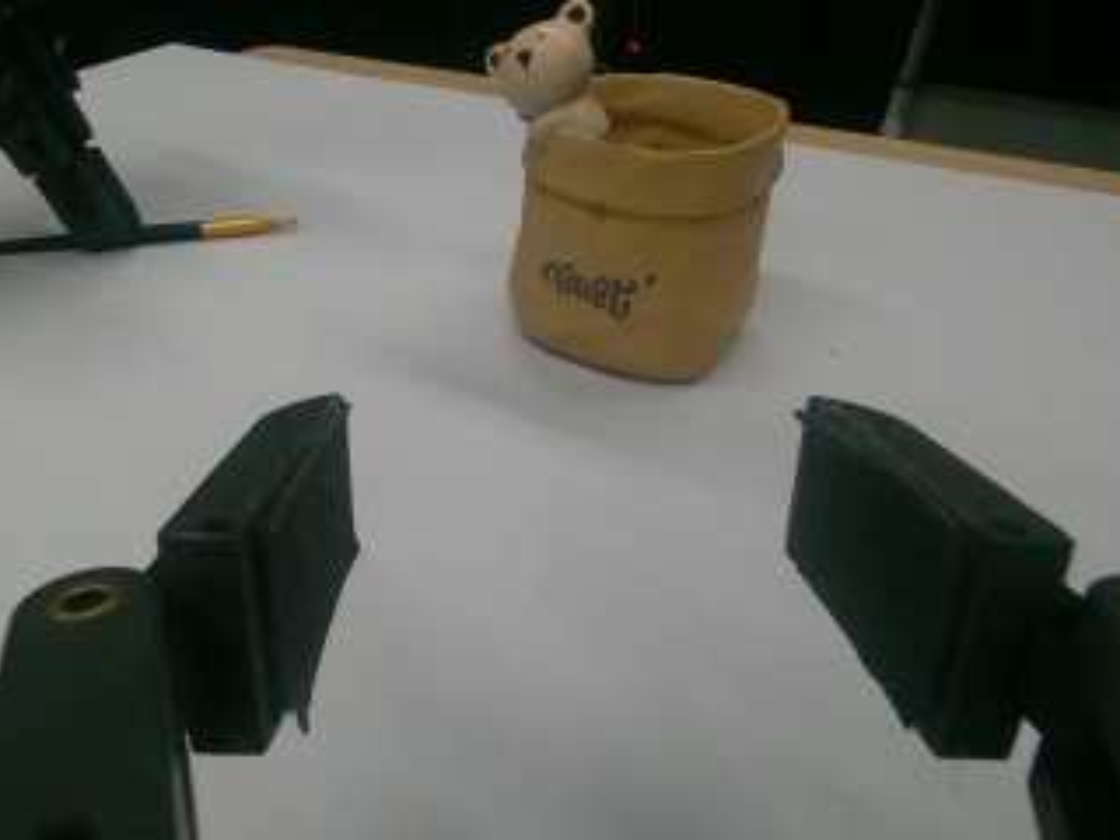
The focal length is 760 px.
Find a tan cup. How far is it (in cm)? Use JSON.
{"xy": [635, 281], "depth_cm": 22.5}
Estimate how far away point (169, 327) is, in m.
0.289
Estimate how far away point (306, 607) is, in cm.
8.2
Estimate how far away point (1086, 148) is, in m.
1.340
